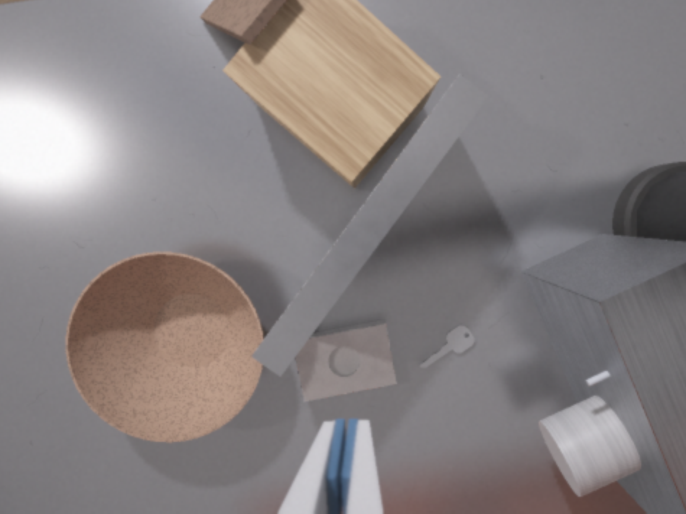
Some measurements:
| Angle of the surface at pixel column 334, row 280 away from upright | 90 degrees |
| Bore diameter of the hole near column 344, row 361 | 2.4 centimeters |
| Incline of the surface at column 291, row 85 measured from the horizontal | 0 degrees |
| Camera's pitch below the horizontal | 84 degrees |
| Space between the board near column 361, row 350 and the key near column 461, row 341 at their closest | 2.0 centimeters |
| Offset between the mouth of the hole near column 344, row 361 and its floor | 0.5 centimeters |
